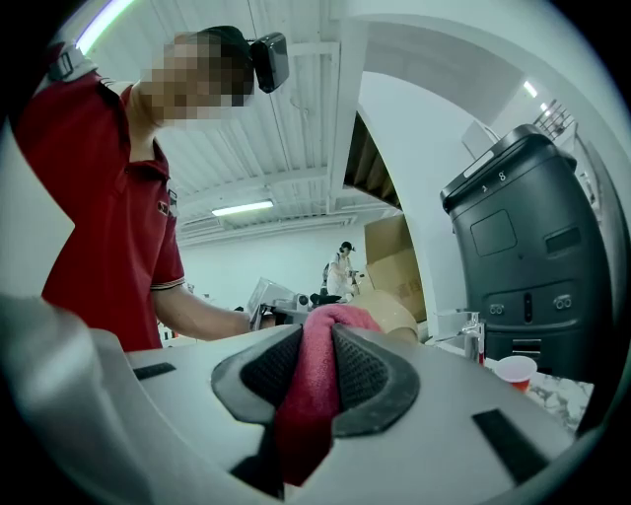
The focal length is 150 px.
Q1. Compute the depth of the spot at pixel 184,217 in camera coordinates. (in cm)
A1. 288.3 centimeters

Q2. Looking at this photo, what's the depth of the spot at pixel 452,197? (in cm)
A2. 44.6 centimeters

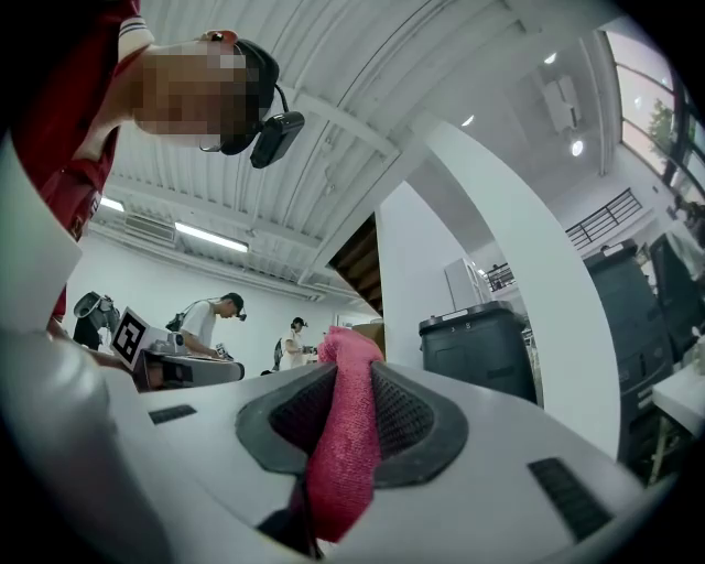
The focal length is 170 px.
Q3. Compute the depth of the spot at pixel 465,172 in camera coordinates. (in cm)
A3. 63.3 centimeters

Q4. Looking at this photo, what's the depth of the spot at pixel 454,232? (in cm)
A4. 332.7 centimeters

